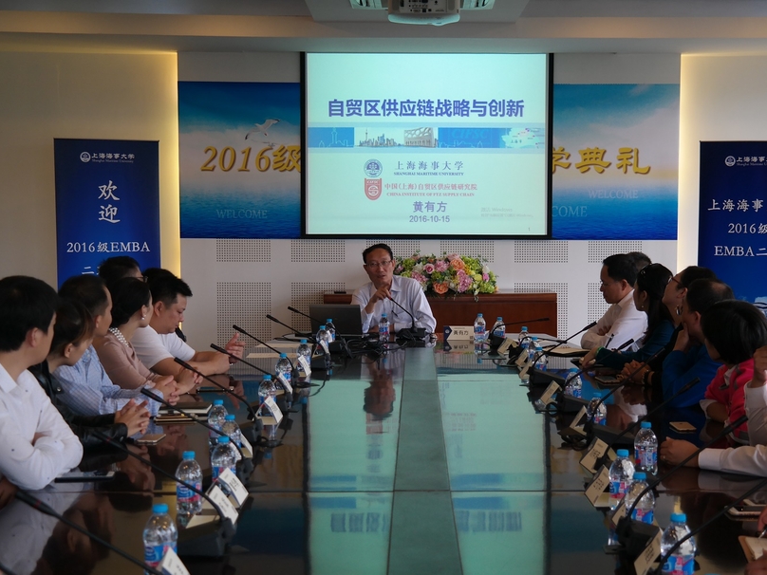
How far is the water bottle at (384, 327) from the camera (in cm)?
788.0
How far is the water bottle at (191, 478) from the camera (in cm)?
312.0
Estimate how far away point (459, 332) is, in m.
7.365
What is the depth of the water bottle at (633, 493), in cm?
277.2
